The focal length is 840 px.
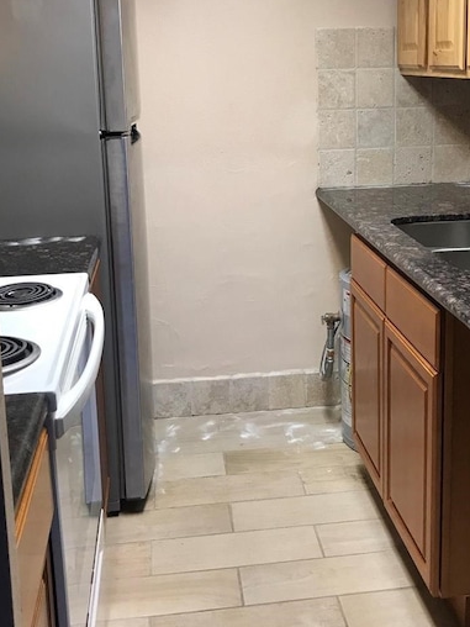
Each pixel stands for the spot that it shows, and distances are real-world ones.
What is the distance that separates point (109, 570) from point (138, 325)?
2.40 feet

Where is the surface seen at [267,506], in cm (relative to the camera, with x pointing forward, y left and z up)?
(288, -11, -64)

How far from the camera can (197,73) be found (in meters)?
3.25

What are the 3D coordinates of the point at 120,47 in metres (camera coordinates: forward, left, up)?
(2.49, 0.34, 0.79)

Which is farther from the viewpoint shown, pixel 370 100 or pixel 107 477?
pixel 370 100

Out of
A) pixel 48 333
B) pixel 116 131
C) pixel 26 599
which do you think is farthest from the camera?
pixel 116 131

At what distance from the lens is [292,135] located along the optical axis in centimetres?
335

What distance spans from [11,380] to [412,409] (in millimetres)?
1140

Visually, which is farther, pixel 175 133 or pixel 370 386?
pixel 175 133

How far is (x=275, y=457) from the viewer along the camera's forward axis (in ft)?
10.6

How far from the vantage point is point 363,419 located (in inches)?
112

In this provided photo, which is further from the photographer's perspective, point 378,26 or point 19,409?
point 378,26

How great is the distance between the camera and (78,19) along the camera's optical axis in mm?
2437

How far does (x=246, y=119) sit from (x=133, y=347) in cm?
112

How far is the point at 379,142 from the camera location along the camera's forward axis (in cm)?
338

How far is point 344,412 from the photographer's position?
131 inches

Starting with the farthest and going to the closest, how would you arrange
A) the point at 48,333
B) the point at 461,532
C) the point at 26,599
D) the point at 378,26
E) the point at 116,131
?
the point at 378,26
the point at 116,131
the point at 461,532
the point at 48,333
the point at 26,599

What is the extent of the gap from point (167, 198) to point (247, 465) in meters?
1.09

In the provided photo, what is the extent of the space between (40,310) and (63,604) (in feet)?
2.19

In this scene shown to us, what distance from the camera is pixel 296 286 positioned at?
3.53 metres

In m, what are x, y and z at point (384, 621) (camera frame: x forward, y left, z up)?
(2.28, -0.39, -0.81)

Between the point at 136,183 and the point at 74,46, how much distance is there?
512 millimetres

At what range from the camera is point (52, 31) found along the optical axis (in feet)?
8.04
